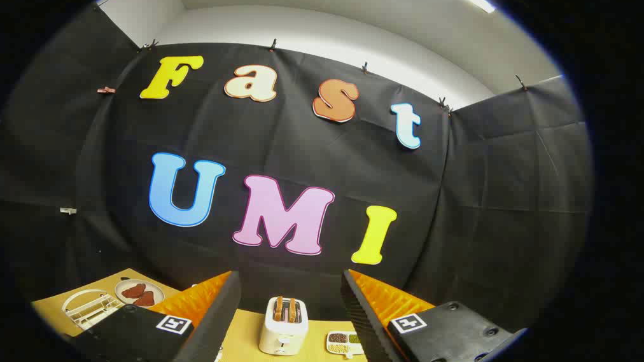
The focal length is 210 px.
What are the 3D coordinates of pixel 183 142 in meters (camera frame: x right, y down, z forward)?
(-0.525, -0.180, 0.663)

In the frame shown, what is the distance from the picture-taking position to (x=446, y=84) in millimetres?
1092

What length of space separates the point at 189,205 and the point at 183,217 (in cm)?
6.0

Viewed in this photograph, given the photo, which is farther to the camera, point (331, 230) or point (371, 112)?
point (371, 112)

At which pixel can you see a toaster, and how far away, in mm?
(283,326), 394 mm

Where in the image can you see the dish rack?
(91, 308)

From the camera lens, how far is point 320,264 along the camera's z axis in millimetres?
758

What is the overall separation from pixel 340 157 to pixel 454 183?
61.6 centimetres

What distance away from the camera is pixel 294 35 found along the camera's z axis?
0.87m

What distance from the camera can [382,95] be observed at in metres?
0.91

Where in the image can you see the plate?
[139, 292]

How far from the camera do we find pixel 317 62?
33.40 inches

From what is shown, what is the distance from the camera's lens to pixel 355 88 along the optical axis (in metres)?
0.87

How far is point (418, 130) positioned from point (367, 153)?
0.34m

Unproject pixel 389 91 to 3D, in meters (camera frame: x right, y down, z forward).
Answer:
(0.355, -0.514, 0.930)

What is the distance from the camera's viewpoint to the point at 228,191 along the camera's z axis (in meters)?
0.69

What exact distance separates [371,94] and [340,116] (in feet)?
0.76

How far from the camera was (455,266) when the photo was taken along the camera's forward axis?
0.75 metres

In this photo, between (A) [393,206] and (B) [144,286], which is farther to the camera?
(A) [393,206]
